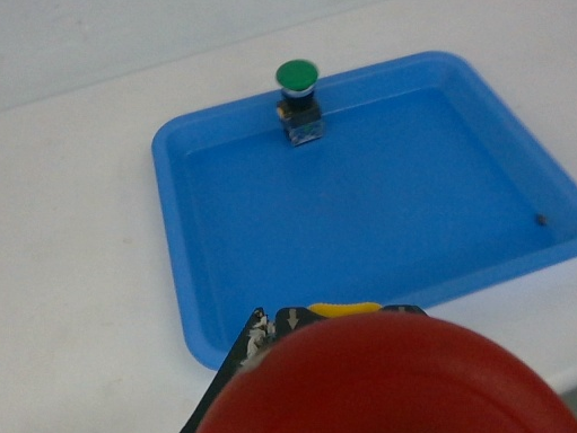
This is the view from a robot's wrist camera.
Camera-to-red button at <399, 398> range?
approx. 7.5 cm
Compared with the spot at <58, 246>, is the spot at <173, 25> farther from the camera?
yes
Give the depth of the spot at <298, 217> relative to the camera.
approx. 39.9 cm
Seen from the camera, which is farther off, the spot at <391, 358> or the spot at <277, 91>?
the spot at <277, 91>
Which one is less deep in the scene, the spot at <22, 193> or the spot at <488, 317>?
the spot at <488, 317>
